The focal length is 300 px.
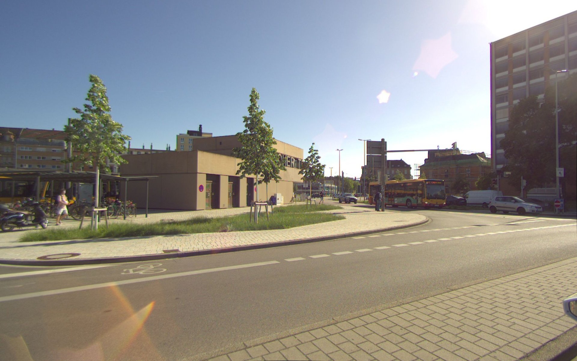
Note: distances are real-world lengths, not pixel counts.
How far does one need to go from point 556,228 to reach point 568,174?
38978 mm

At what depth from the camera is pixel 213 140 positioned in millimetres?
33867

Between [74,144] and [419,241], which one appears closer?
[419,241]

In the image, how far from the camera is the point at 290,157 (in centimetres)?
3972

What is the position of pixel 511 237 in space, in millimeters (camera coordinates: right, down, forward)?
(6846, 1636, 9185)

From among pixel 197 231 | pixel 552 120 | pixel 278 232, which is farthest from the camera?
pixel 552 120

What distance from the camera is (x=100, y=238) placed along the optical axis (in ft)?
31.1

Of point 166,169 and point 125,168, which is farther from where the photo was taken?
point 125,168

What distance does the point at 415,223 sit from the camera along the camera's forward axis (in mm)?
14185

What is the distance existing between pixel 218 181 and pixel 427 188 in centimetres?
2164

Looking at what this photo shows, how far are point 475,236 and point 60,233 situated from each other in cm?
1368

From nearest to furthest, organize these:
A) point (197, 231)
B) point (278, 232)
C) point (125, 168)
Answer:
point (278, 232)
point (197, 231)
point (125, 168)

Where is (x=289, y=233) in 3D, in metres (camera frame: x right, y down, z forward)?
(-0.04, 1.64, 9.88)

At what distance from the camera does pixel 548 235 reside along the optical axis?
9500mm

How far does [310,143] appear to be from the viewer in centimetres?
2671

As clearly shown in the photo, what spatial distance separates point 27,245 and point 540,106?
55.9 metres

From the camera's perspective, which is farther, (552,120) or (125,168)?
(552,120)

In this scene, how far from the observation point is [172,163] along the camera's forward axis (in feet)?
79.4

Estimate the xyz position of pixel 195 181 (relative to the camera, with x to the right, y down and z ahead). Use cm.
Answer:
(-746, -11, 2318)

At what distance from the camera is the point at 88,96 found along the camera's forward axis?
37.0ft

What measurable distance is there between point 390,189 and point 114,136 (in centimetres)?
3360

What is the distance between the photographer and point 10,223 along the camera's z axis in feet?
39.2

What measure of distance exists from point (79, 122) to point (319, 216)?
11387 mm
